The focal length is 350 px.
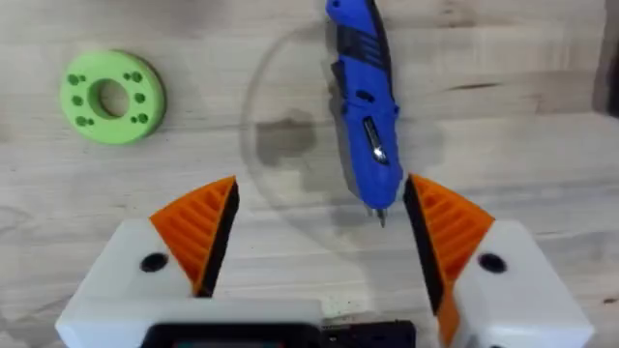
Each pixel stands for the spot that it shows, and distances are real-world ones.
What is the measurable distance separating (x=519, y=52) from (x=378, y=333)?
1.134 ft

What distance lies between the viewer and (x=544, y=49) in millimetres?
356

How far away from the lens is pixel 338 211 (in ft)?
1.279

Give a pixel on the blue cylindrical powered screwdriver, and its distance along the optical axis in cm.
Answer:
(366, 106), 32.2 cm

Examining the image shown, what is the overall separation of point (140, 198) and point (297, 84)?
205 millimetres

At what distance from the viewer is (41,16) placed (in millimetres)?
330

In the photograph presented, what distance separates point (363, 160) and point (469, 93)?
13.7 centimetres

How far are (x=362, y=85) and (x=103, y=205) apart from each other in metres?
0.297

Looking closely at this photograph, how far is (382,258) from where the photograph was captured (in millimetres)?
407

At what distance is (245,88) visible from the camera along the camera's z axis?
0.353 m

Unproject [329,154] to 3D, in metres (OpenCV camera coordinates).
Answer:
(0.016, -0.015, 0.373)

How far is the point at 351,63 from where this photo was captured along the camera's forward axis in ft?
1.043

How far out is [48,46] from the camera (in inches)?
13.23

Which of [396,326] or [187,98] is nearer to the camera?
[187,98]

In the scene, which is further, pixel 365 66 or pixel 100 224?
pixel 100 224

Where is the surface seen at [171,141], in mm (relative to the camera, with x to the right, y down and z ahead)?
(-146, -28, 363)

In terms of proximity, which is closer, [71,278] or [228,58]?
[228,58]

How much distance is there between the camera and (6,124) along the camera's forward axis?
351 millimetres
